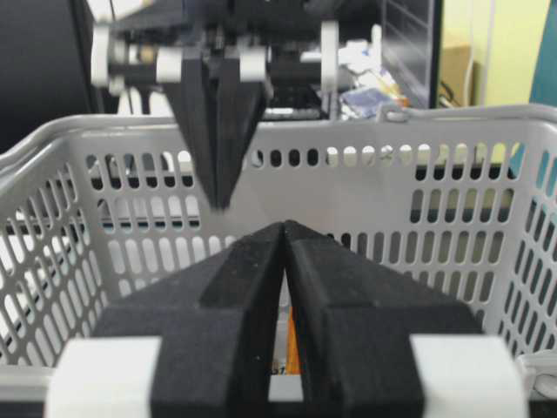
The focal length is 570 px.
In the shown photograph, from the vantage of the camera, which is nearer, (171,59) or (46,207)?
(171,59)

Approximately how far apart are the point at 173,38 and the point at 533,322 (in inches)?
10.90

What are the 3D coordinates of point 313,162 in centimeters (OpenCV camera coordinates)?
(2.5, -3.6, 36.8)

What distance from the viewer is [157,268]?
43.2cm

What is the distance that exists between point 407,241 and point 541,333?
0.341 ft

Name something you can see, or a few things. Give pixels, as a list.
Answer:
- basket (392,191)

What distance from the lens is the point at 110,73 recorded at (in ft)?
0.939

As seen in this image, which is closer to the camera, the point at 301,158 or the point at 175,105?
the point at 175,105

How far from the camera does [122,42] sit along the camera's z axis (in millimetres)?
289

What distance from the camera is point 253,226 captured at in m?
0.426

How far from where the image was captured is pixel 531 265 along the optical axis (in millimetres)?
378

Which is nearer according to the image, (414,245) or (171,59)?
(171,59)

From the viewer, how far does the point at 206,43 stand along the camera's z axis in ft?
0.907

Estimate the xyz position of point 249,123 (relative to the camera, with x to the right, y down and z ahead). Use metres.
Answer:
(-0.012, -0.044, 0.263)

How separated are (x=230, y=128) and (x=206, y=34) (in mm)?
51

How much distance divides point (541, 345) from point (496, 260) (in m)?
0.076

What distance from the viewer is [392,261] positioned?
1.350 ft

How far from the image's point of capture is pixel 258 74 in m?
0.265
